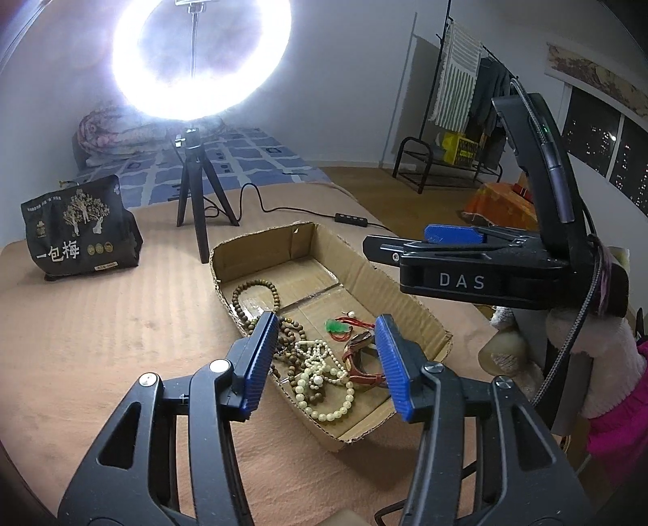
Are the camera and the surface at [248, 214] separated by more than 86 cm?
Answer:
no
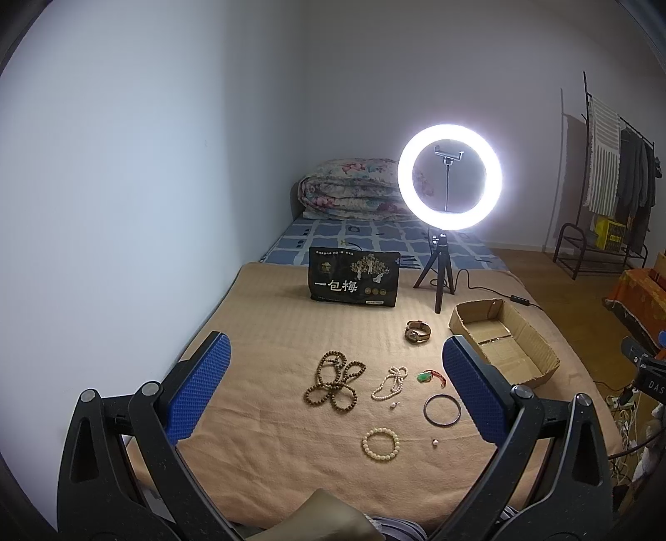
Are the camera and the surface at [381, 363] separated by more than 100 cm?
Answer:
no
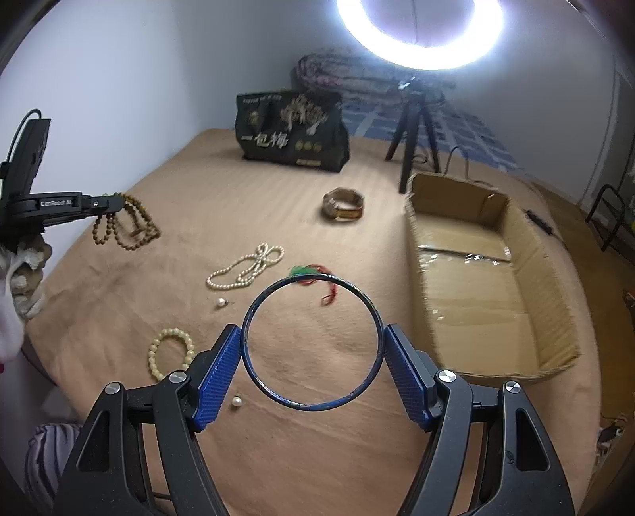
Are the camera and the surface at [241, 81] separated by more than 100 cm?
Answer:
no
